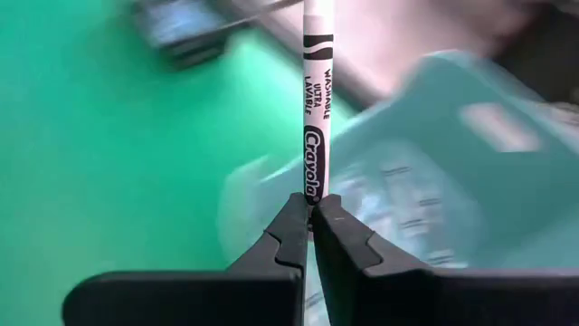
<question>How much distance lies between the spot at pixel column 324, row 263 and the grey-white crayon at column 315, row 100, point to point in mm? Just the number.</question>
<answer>49</answer>
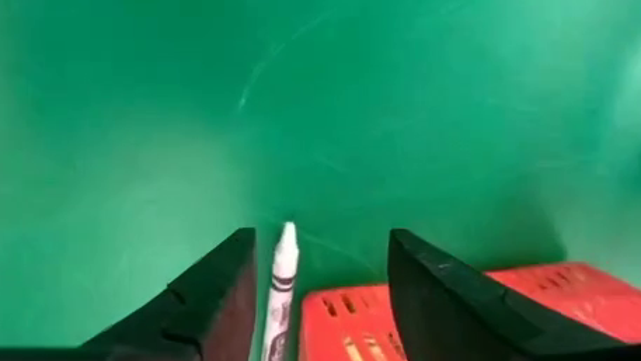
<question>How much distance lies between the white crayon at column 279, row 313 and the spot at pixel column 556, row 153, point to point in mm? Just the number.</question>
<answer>121</answer>
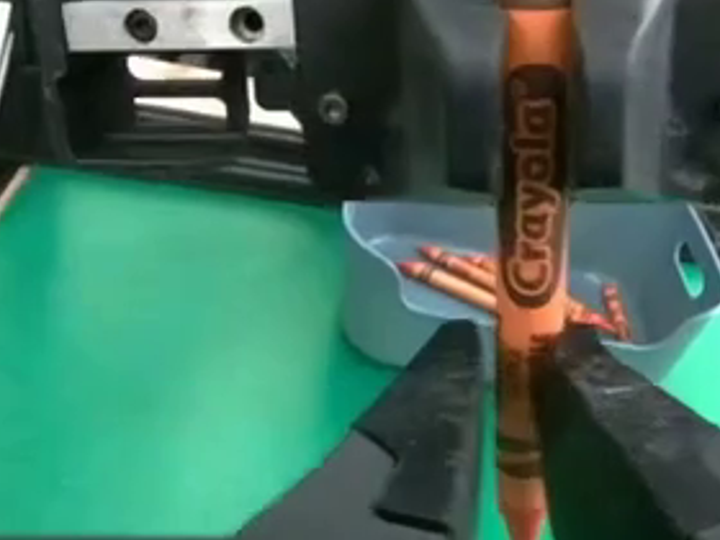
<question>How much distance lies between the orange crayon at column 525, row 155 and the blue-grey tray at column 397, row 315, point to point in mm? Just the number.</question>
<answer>321</answer>
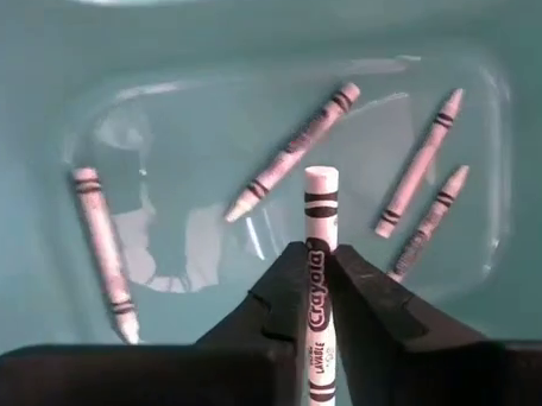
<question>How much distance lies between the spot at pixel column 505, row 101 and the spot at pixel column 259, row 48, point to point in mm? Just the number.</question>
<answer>147</answer>
